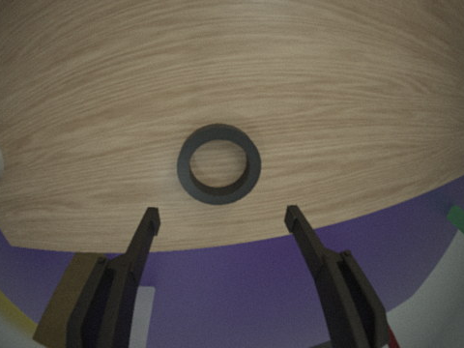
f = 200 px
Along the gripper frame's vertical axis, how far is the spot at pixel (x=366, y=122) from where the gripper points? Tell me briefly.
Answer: Go 0.065 meters up.
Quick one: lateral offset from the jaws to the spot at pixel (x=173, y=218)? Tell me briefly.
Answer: Roughly 0.068 meters to the left.
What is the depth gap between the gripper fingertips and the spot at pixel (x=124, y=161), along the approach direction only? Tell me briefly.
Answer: Looks like 0.120 meters.
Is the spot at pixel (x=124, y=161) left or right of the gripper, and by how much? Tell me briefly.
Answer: Looks like 0.131 meters to the left.
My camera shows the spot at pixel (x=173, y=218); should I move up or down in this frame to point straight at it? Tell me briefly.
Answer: That's a move down.
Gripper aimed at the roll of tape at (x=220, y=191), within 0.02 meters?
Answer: Nope
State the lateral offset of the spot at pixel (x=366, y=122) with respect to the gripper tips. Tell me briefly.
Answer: 0.236 meters to the right or so.
